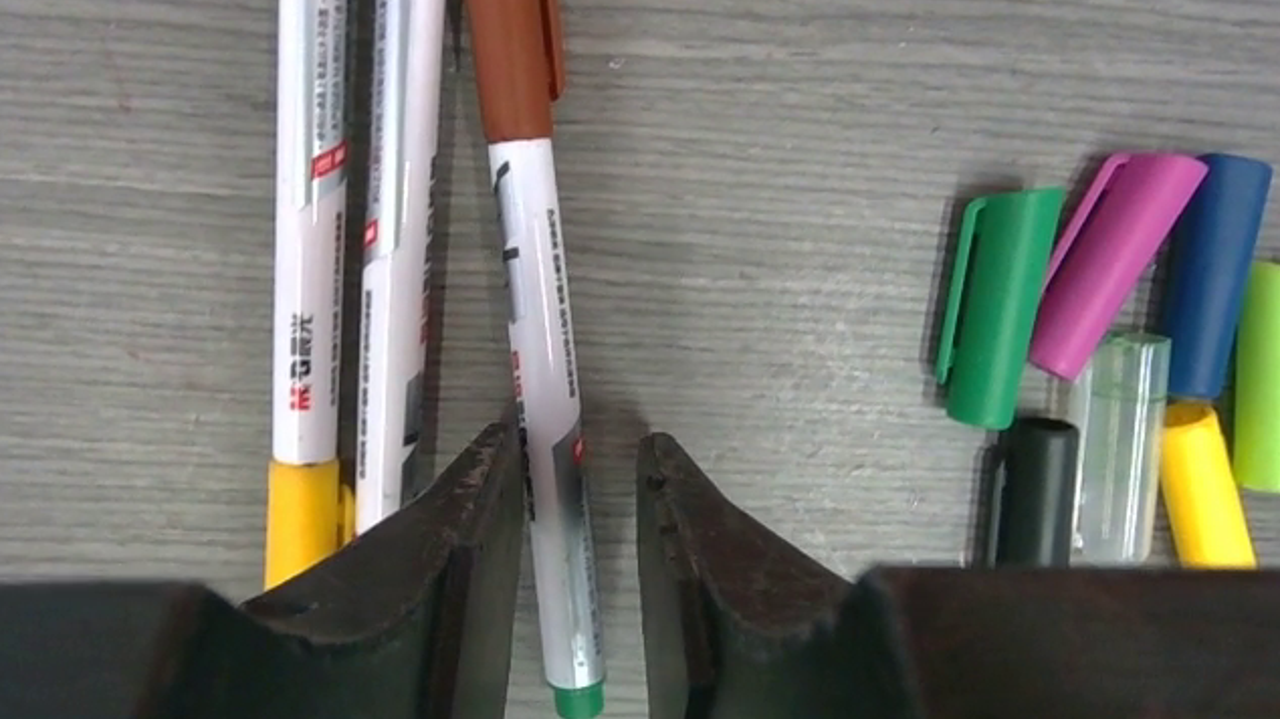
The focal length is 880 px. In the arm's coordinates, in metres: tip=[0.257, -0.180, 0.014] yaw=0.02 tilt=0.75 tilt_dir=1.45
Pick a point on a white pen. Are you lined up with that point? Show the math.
White pen: at (542, 324)
Spot straight below the gripper: (574, 453)
Offset right in the picture: about -0.006 m
Offset up in the picture: about 0.023 m
Picture right, in the arm's axes = (cos(yaw), sin(yaw)) = (cos(0.02), sin(0.02)) = (1.000, 0.020)
Picture up, in the arm's axes = (-sin(yaw), cos(yaw)) = (-0.020, 1.000)
Move = offset right * picture right + offset up * picture up = -0.006 * (1.000, 0.020) + 0.023 * (-0.020, 1.000) = (-0.006, 0.023) m
Goal = tip + move = (0.257, -0.180) + (-0.006, 0.023) = (0.251, -0.157) m
Length of the move = sqrt((-0.006)^2 + 0.023^2) = 0.024 m
Lined up (within 0.02 m)? 0.024 >= 0.02, so no
